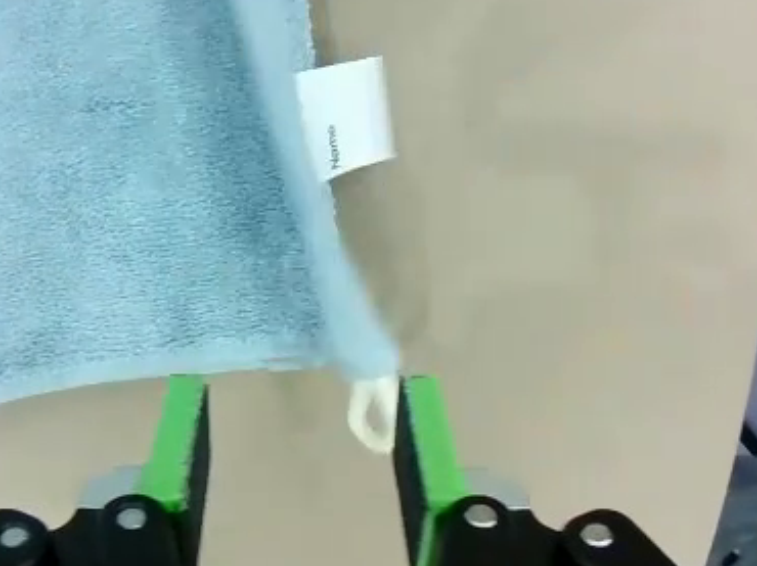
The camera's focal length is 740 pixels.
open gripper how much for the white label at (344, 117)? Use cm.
2.6 cm
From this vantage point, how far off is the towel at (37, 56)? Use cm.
20.3 cm
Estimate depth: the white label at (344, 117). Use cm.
21.5 cm
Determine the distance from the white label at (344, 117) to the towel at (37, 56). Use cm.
9.2 cm
